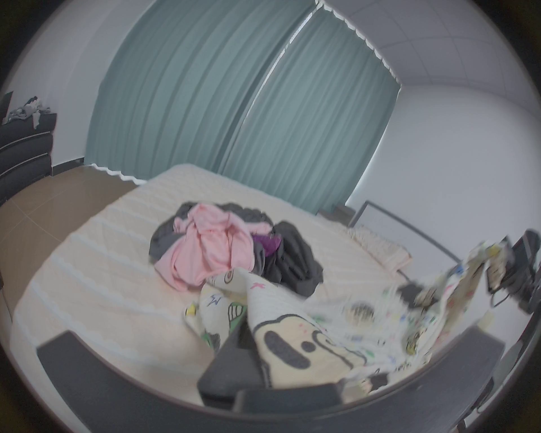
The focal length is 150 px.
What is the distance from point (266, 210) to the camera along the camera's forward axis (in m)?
0.84

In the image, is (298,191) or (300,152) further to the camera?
(298,191)

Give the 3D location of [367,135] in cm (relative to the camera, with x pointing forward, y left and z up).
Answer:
(154.6, -128.7, 107.4)

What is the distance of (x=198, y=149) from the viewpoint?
3.903ft

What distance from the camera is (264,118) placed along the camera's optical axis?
1214 mm

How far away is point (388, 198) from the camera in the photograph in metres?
1.41

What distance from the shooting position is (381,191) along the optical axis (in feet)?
4.99

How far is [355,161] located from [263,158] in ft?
4.13

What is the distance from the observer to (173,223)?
28.8cm

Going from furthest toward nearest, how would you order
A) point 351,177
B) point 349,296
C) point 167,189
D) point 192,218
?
point 351,177 → point 167,189 → point 349,296 → point 192,218

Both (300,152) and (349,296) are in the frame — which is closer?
(349,296)

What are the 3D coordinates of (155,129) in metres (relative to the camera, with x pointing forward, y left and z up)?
(0.994, 1.051, 0.803)

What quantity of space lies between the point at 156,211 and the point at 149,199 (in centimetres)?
7.8

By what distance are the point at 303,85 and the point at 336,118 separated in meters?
0.52

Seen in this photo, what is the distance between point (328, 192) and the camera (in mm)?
1817

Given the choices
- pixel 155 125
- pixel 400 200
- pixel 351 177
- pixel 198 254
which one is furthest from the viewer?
pixel 351 177

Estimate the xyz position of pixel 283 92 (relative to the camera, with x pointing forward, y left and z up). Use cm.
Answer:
(112.6, -13.0, 118.4)

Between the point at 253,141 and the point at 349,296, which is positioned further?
the point at 253,141

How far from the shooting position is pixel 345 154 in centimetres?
160.8

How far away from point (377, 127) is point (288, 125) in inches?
52.94

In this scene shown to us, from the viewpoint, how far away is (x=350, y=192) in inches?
75.95

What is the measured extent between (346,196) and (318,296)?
192.2cm

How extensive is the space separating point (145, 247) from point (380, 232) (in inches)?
74.36
